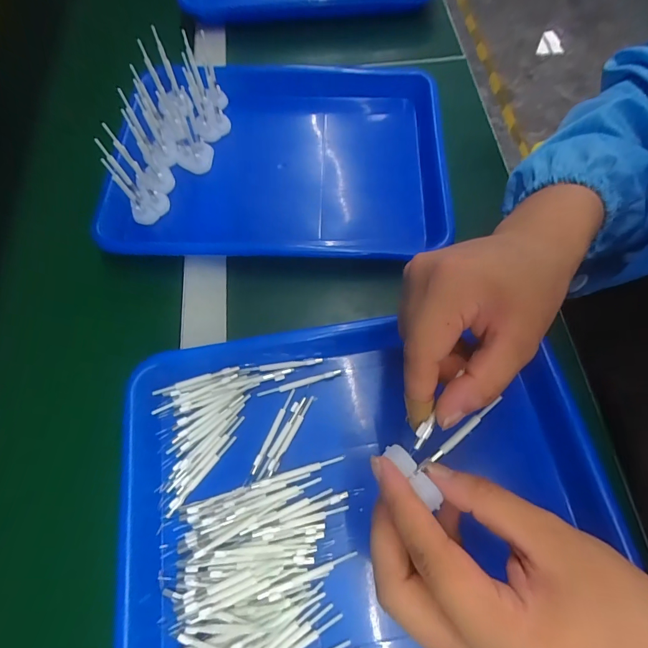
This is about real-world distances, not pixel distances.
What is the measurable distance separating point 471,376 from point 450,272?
0.057m

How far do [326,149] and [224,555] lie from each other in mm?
386

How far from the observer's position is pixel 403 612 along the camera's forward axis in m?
0.179

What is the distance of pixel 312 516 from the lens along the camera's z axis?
27.7 cm

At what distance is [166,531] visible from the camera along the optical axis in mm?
275

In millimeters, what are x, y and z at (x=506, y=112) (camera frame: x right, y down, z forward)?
(679, -785, 1431)

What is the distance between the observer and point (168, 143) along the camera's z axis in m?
0.394

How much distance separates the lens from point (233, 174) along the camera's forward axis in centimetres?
40.9

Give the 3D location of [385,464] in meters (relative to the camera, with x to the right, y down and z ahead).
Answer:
(0.032, 0.072, 0.198)

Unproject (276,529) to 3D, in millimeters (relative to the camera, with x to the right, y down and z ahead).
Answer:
(-34, 145, 271)

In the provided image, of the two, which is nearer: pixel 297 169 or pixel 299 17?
pixel 297 169

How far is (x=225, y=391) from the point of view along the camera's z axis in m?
0.309

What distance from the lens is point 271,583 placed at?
256 mm

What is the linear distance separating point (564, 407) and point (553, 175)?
0.547 ft

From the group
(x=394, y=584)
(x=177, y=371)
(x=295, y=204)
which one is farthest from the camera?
(x=295, y=204)

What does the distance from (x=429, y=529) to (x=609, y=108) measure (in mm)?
302

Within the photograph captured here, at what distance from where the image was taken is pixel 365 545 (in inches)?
10.79

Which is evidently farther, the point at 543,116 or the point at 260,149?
the point at 543,116

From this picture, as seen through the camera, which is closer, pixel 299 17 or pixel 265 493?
pixel 265 493

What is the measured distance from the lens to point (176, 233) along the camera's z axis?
37.7 centimetres

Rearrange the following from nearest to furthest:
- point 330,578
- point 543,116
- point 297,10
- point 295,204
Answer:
point 330,578
point 295,204
point 297,10
point 543,116

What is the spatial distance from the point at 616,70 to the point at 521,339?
0.899 feet

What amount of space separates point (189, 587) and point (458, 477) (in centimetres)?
19.2
